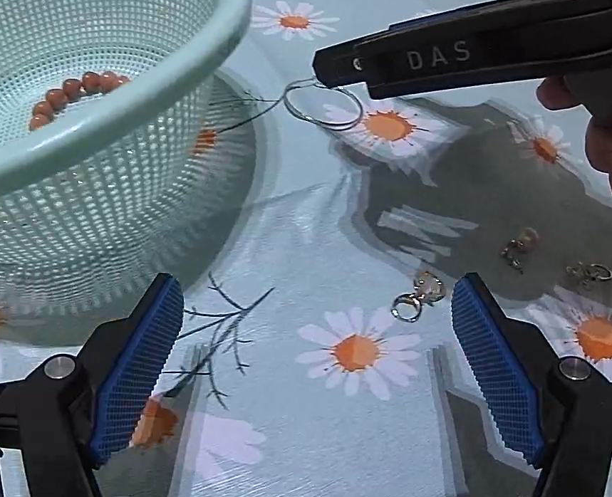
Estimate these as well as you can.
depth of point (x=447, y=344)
About 6.0 in

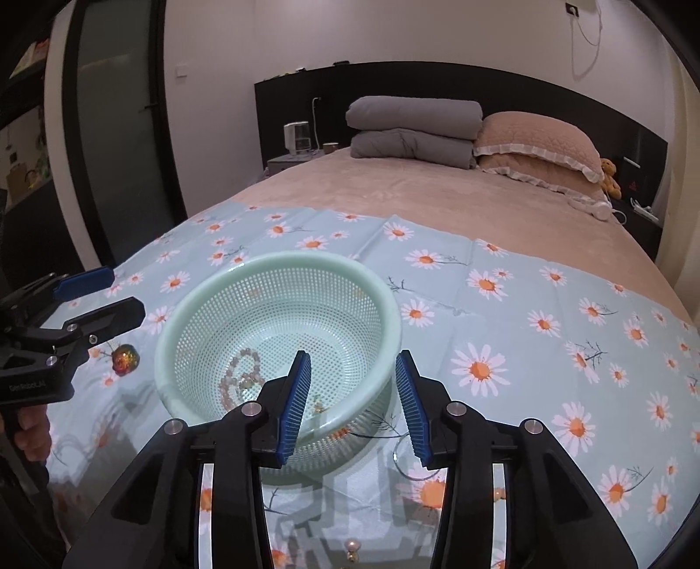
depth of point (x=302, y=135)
About 59.2 in

